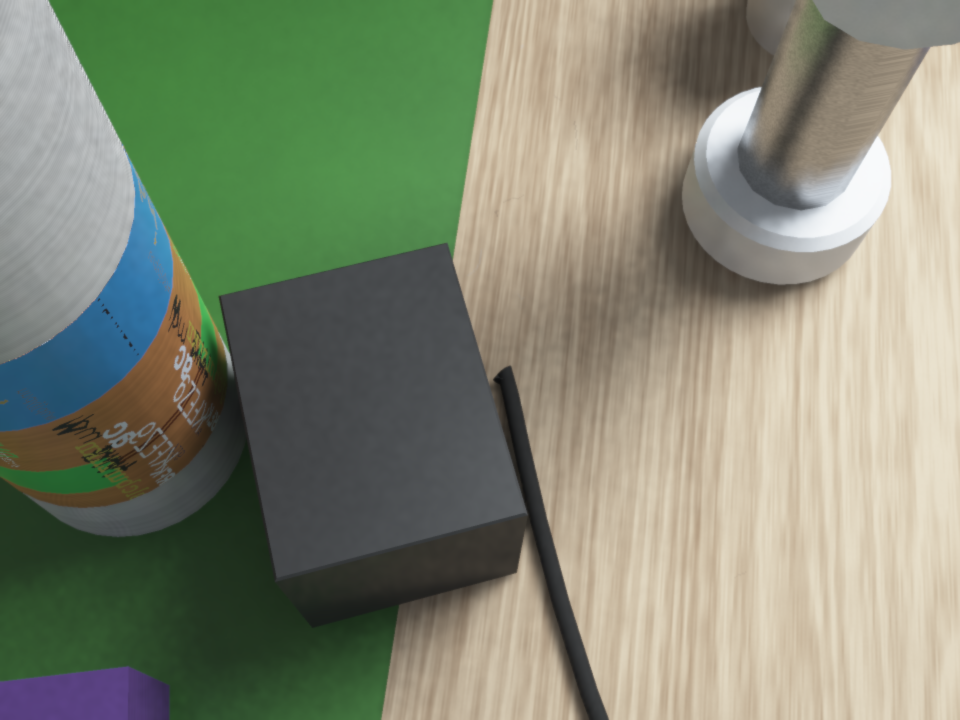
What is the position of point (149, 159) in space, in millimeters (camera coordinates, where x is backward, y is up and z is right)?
(-464, 85, -141)

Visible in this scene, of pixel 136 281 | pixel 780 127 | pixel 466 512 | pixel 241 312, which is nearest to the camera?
pixel 136 281

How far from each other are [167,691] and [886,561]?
0.26 metres

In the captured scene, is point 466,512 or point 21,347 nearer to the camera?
point 21,347

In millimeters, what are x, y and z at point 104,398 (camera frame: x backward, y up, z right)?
(-299, -11, -103)

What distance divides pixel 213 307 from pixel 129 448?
0.12 meters

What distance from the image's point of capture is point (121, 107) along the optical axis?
0.47 meters

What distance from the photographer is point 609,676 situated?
1.253 feet

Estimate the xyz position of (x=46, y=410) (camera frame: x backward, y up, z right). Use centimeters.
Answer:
(-28.8, -1.3, -11.4)

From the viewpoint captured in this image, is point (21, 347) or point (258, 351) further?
point (258, 351)

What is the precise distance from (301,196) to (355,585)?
18.3 cm

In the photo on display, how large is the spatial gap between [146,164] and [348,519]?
0.22m

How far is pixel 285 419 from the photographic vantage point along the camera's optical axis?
0.33 m

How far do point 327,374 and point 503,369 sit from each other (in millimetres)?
100

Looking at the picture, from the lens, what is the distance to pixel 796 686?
1.250ft

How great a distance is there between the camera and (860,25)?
310 mm

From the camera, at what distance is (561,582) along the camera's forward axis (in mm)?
389

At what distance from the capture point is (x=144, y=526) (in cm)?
39.3

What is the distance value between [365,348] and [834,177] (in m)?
0.18

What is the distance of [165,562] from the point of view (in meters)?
0.40

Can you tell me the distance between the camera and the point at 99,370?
11.32 inches

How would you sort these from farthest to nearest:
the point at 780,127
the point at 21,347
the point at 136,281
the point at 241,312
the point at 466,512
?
the point at 780,127 > the point at 241,312 > the point at 466,512 > the point at 136,281 > the point at 21,347

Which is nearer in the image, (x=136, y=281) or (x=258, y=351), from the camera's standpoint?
(x=136, y=281)
